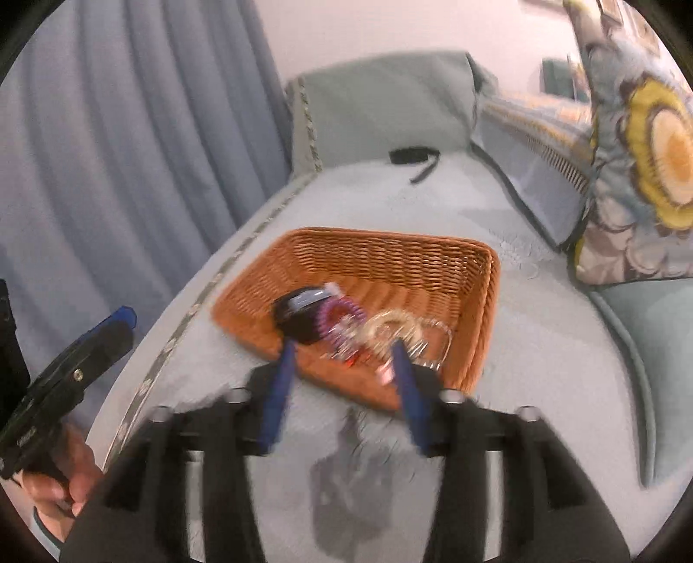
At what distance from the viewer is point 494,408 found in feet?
0.61

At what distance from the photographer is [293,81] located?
2.937 feet

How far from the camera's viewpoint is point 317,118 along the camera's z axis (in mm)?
946

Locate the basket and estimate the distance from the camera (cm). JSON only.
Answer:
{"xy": [488, 303], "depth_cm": 19.8}

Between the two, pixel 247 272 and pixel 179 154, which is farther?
pixel 179 154

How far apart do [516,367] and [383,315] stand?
0.15 metres

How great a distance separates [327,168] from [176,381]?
0.96 m

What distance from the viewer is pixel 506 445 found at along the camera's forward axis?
0.06 meters

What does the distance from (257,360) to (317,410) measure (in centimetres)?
10.4

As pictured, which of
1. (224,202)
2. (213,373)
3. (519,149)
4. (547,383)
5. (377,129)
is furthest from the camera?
(377,129)

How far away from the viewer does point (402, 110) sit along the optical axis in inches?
33.33

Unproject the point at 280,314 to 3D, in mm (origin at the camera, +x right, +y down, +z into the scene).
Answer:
(-67, 34, 270)

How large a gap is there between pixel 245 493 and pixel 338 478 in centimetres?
17.1

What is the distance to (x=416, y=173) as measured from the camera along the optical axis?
706 mm

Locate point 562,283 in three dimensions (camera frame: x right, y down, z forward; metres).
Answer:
(0.296, 0.003, 0.277)

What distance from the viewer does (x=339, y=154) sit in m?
0.99

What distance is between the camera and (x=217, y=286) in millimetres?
455

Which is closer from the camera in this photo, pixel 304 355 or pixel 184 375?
pixel 304 355
